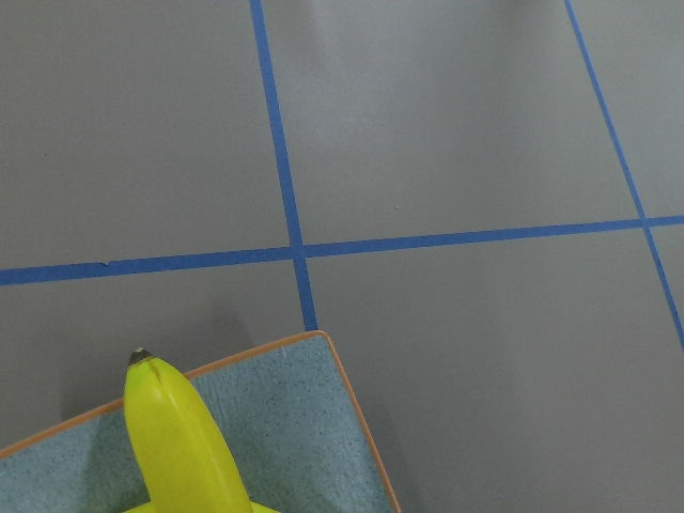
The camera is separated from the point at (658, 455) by 18 in.
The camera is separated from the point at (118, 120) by 14 in.
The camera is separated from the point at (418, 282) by 17 in.
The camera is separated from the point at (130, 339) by 13 in.
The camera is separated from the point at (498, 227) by 18 in.
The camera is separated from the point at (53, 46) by 14 in.
